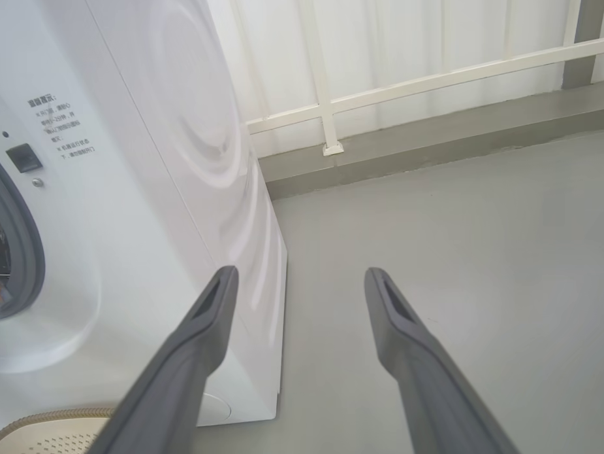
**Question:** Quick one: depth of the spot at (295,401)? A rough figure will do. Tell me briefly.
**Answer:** Estimated at 52cm.

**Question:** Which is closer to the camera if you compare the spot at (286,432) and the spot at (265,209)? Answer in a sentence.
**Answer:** The spot at (286,432) is in front.

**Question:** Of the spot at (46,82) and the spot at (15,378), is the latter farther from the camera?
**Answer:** Yes.

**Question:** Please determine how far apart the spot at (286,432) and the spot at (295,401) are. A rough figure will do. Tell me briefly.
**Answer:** Estimated: 5cm.

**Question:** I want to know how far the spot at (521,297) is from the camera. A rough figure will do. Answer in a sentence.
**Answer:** Its depth is about 59cm.

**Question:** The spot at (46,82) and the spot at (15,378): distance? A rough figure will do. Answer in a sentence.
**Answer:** My estimate is 43cm.

